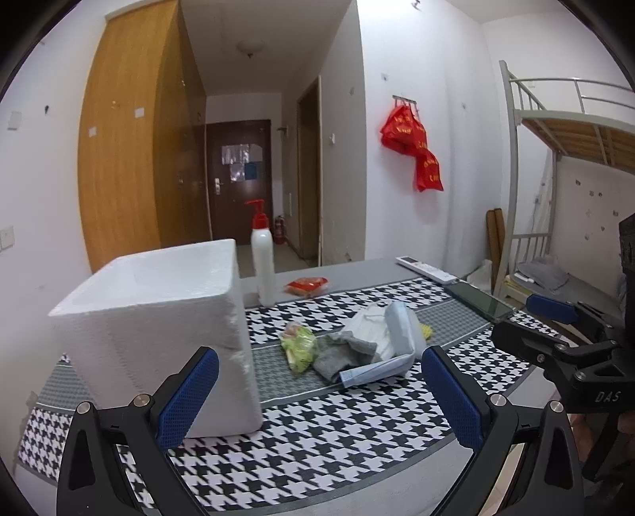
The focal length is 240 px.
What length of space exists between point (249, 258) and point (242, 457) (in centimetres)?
317.9

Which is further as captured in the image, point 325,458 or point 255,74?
point 255,74

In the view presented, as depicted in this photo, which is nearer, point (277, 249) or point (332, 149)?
point (332, 149)

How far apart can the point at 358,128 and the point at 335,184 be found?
567mm

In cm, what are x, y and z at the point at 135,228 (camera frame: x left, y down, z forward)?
(109.4, -28.5, 113.3)

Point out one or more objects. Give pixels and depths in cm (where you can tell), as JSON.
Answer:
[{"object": "bunk bed", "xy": [551, 192]}, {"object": "grey sock", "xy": [344, 352], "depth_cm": 28.7}, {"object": "white foam box", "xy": [159, 326], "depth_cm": 14.1}]

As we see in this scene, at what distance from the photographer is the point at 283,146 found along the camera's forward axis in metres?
3.35

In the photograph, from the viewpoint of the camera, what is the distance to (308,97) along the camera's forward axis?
213.7 cm

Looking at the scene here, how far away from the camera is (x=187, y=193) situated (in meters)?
2.02

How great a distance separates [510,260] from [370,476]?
174.0 cm

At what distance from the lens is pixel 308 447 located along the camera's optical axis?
0.20 meters

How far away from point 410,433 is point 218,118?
420.7 cm

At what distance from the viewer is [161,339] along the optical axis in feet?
0.47

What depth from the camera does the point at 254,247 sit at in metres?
0.42

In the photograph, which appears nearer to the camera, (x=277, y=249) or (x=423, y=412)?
(x=423, y=412)

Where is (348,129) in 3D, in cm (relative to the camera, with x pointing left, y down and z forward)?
(-20.3, -103.1, 149.1)

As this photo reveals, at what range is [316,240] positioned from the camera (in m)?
2.98

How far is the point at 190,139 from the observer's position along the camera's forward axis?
6.768 feet
